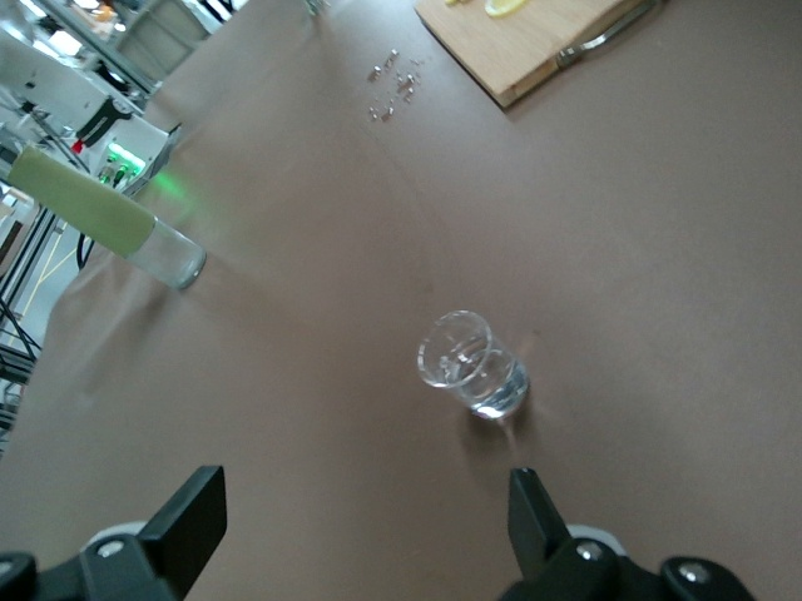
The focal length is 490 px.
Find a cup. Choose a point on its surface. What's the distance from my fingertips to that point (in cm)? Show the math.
Where the fingertips would meet: pixel (372, 478), depth: about 16.4 cm
Cup: pixel (464, 359), depth: about 32.8 cm
Ahead = object depth - fingertip depth = 32.8 - 16.4 = 16.4 cm
Right of the fingertips: about 5.1 cm
Down from the fingertips: about -2.1 cm
Total distance = sqrt(ahead^2 + right^2 + down^2) = sqrt(16.4^2 + 5.1^2 + (-2.1)^2) = 17.3 cm
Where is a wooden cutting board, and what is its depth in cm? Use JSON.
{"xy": [508, 53], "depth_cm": 47.9}
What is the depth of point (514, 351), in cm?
32.5
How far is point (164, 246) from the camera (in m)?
0.644
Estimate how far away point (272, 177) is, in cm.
70.1
